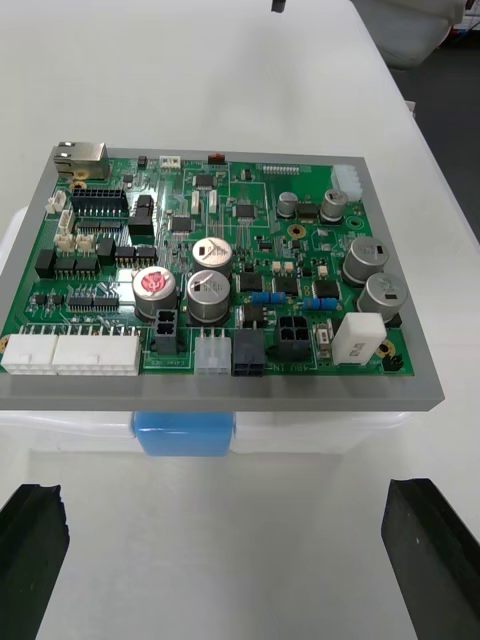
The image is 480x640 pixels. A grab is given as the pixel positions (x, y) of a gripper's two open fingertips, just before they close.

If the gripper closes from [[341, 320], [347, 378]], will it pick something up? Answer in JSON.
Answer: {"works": true}

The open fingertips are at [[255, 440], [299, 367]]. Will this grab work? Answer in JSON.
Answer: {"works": false, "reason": "misses"}

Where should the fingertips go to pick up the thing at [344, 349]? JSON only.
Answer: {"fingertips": [[323, 297], [380, 410]]}

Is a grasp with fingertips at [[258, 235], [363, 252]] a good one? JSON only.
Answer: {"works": false, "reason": "misses"}

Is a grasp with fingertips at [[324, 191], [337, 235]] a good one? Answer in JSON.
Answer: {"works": true}

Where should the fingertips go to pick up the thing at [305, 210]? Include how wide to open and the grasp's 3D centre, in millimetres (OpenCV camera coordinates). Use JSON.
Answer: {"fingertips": [[261, 204], [359, 216]], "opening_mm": 53, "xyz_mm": [40, -58, 210]}

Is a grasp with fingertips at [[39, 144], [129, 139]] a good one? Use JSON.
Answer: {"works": false, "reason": "misses"}

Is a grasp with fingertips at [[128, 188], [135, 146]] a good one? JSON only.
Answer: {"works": false, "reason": "misses"}

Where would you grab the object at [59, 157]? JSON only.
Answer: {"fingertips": [[36, 164], [131, 157]]}

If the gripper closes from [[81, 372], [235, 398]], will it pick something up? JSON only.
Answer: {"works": false, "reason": "misses"}

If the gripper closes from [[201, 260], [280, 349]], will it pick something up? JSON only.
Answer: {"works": false, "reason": "blocked"}

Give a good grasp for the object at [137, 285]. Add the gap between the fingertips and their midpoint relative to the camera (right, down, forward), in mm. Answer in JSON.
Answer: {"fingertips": [[116, 290], [251, 313]], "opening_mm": 60, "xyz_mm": [-23, -7, 171]}

